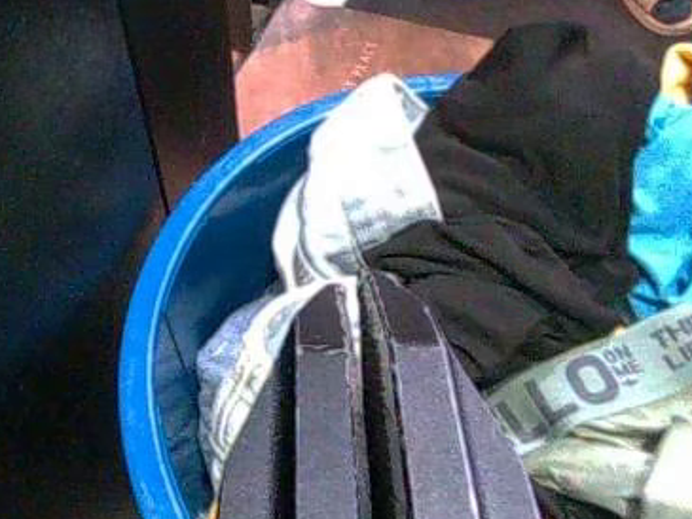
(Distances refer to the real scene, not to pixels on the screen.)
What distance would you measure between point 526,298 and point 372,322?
25.3 cm

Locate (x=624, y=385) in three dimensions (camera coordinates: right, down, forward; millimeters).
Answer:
(115, 52, 340)

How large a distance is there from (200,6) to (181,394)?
19.2cm

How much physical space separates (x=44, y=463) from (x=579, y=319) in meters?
0.238

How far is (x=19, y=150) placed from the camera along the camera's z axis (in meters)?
0.250

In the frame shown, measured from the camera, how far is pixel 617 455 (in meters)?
0.319

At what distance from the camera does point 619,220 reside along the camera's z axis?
14.29 inches

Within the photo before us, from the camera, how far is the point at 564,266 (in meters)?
0.352

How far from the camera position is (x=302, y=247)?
33.4 cm

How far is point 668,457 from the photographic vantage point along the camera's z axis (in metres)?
0.308

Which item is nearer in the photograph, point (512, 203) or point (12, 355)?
point (12, 355)

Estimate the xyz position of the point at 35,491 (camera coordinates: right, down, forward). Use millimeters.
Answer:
(-133, 100, 324)

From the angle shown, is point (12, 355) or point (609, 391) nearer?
point (12, 355)

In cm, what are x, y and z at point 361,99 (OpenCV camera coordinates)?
(0.6, -7.0, 33.6)

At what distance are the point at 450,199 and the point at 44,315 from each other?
18.2cm

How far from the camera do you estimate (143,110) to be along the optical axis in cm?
33.6

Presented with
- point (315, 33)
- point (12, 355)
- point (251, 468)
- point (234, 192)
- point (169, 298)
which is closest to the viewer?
point (251, 468)

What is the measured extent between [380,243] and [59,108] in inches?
5.70

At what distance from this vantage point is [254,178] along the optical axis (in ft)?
1.190

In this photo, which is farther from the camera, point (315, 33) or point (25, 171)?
point (315, 33)

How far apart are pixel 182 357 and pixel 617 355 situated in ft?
0.609

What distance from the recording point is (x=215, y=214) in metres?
0.346

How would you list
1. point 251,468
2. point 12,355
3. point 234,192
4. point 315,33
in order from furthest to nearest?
point 315,33
point 234,192
point 12,355
point 251,468
